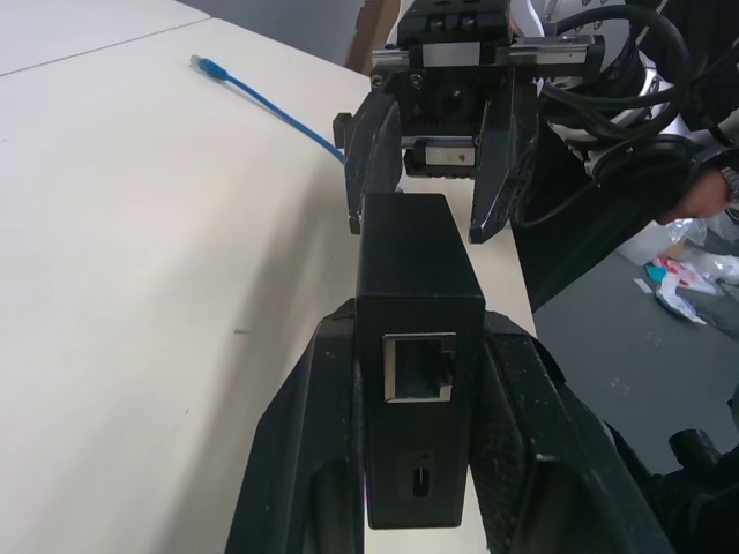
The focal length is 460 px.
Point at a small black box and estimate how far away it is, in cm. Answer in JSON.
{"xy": [419, 294], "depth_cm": 7.2}
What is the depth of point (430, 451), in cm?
8.0
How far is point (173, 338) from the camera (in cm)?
20.1
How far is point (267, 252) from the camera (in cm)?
26.9
